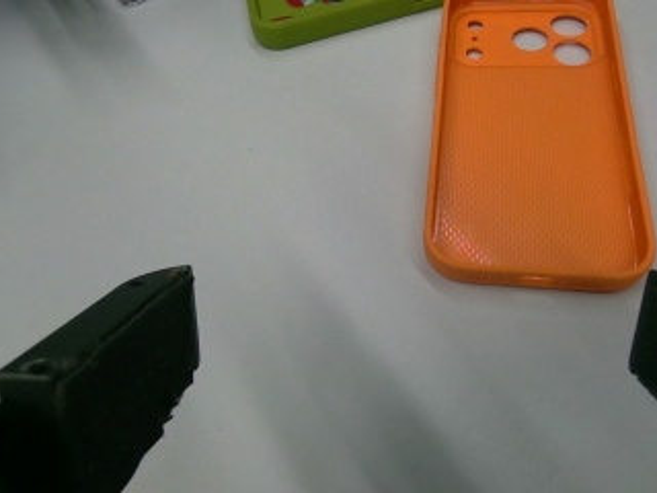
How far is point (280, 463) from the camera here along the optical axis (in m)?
0.14

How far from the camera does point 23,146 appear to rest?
0.24 metres

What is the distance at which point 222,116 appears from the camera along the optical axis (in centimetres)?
22.0

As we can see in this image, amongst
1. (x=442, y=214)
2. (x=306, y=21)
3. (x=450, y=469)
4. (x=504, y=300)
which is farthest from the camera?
(x=306, y=21)

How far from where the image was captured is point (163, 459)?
146 millimetres

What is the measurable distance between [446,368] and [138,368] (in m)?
0.10

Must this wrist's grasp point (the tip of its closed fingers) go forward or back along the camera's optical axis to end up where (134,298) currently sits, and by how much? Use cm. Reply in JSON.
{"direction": "back", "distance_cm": 3.6}

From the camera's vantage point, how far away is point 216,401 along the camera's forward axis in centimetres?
15.1

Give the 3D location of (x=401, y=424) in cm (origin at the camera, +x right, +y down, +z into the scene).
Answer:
(2.2, 5.4, 13.4)

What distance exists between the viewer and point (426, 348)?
144 mm

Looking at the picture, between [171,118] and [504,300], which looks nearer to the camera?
[504,300]

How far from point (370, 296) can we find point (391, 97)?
0.323ft

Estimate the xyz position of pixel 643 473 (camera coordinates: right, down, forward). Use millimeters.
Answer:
(86, 62, 113)

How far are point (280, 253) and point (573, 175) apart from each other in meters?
0.12

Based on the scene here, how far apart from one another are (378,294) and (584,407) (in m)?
0.07

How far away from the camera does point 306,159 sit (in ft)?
0.64

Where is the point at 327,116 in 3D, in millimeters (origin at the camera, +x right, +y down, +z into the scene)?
(0, -60, 205)

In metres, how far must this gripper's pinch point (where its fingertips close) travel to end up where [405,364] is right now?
0.04

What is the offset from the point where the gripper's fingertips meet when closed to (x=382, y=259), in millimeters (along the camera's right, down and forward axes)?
(1, -2, 52)

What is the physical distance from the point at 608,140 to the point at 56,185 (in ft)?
0.80

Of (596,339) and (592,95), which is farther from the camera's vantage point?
(592,95)

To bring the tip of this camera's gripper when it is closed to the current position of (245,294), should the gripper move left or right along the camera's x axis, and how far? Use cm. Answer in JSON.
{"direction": "left", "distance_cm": 4.9}

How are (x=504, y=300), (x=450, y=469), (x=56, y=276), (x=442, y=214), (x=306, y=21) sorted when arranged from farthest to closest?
1. (x=306, y=21)
2. (x=56, y=276)
3. (x=442, y=214)
4. (x=504, y=300)
5. (x=450, y=469)

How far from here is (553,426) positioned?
124 mm

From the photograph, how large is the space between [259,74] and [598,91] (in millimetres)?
158

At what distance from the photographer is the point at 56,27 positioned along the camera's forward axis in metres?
0.29

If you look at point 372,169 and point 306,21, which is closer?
point 372,169
